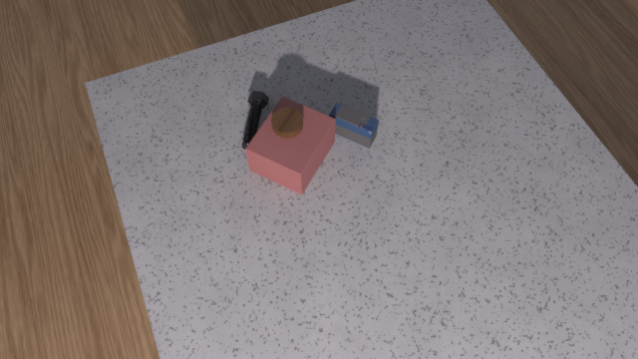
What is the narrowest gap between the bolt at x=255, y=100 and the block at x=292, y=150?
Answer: ~1 cm
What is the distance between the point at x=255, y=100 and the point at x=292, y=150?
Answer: ~12 cm
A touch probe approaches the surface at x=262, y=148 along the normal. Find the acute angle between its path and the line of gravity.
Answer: ~0°
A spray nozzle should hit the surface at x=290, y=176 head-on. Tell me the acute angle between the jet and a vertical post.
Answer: ~89°
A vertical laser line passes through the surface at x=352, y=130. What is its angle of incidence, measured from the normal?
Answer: ~89°
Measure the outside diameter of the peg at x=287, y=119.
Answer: ~4 cm
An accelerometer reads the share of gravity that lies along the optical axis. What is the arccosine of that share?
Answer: ~29°
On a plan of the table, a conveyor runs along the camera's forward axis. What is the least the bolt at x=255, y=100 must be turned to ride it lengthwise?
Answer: ~7°
